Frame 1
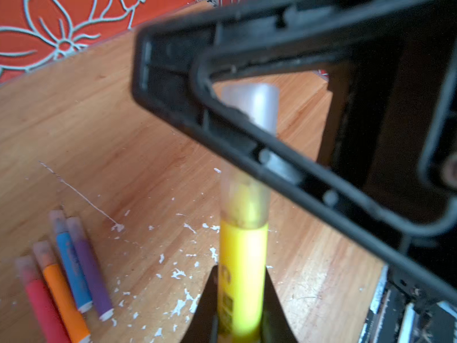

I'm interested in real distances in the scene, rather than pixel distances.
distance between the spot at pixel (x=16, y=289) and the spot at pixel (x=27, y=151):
7.7 inches.
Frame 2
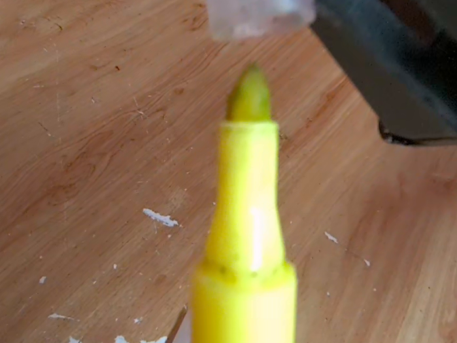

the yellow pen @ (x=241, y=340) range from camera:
2.4 inches.
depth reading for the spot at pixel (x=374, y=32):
3.3 inches.
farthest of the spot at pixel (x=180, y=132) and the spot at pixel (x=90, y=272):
The spot at pixel (x=180, y=132).
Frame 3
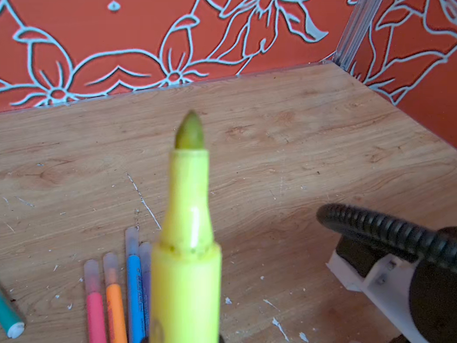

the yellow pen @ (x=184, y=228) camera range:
2.5 inches.
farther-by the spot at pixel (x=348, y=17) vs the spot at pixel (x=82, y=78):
10.3 inches.
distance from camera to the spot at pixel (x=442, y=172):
21.7 inches.
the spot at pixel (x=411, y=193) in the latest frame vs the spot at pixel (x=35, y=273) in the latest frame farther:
The spot at pixel (x=411, y=193) in the latest frame.
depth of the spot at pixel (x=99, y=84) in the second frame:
16.0 inches.
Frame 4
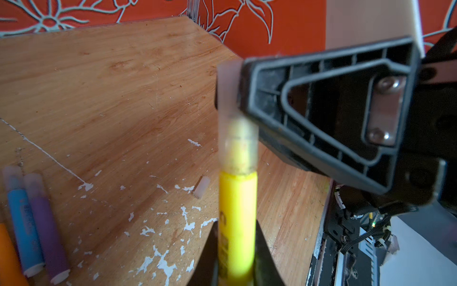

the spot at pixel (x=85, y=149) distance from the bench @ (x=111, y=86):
5.7 inches.
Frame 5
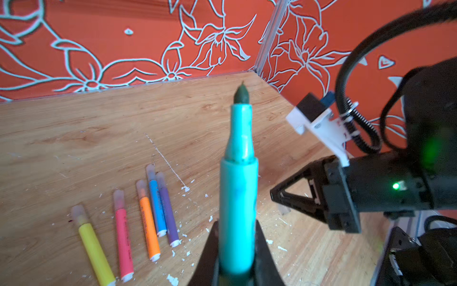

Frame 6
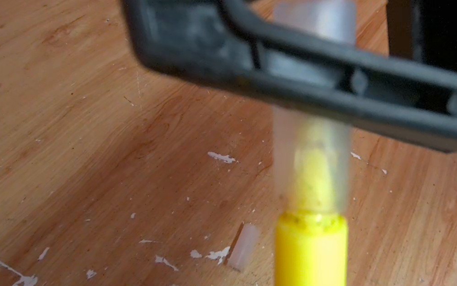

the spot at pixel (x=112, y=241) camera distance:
11.3 inches.
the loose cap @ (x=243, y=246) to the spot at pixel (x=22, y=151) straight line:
9.1 inches.
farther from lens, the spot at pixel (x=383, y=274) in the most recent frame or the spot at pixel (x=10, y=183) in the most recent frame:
The spot at pixel (x=10, y=183) in the most recent frame.
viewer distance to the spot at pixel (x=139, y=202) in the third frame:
14.8 inches.
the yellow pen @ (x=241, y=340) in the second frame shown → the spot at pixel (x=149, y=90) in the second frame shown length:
14.8 inches.
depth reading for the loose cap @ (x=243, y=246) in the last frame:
10.1 inches.
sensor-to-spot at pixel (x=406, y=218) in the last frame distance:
10.3 inches.
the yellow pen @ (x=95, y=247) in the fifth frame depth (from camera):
9.4 inches.
